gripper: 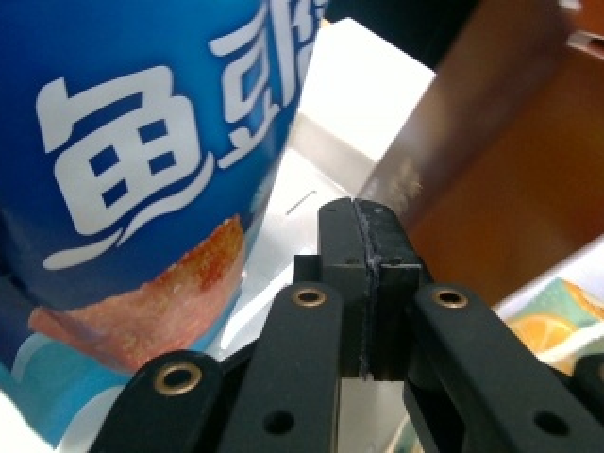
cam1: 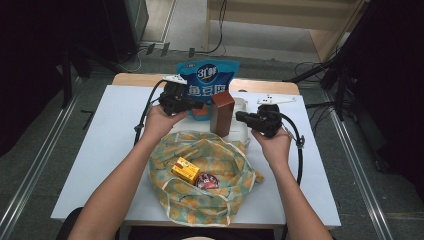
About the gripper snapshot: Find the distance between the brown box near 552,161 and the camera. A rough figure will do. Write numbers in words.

One hundred five millimetres.

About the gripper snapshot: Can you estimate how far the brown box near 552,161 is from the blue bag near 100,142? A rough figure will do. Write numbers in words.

One hundred six millimetres.

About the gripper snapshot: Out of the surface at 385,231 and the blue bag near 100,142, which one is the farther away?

The surface at 385,231.

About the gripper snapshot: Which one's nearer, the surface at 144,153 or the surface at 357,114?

The surface at 144,153.

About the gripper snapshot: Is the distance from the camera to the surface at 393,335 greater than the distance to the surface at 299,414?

Yes.

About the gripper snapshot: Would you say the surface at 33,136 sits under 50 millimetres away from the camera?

No.

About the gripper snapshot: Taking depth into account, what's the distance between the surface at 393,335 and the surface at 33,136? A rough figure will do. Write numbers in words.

Seventy-five millimetres.

